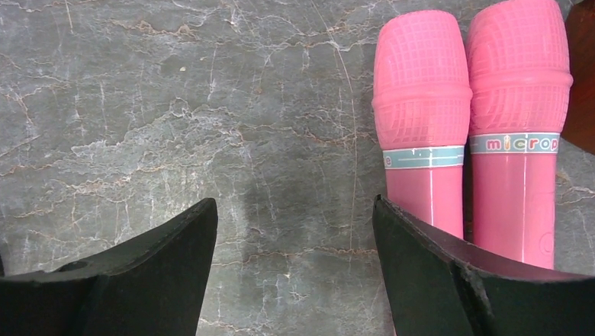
| measured depth of the spot at pixel (444, 303) | 3.1 in |
| the spot at pixel (143, 298) depth estimate | 3.1 in |
| the spot at pixel (136, 187) camera depth | 7.2 in |
| depth of the spot at pixel (107, 111) | 7.3 in |
| the spot at pixel (444, 303) / the spot at pixel (231, 267) distance | 5.0 in |
